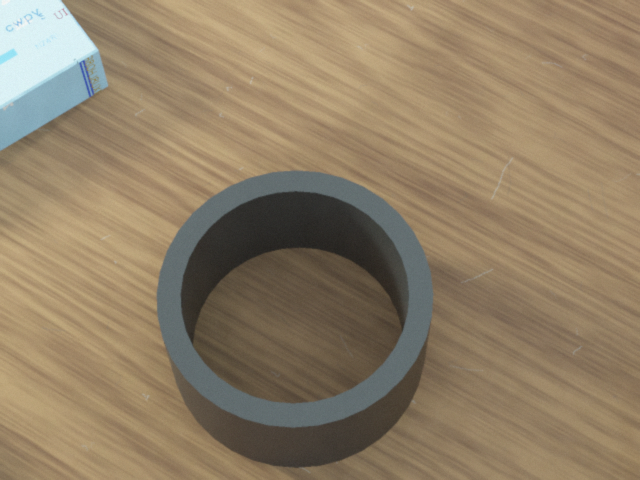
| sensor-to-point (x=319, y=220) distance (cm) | 53.4 |
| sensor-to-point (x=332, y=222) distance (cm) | 53.2 |
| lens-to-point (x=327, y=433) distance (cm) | 49.1 |
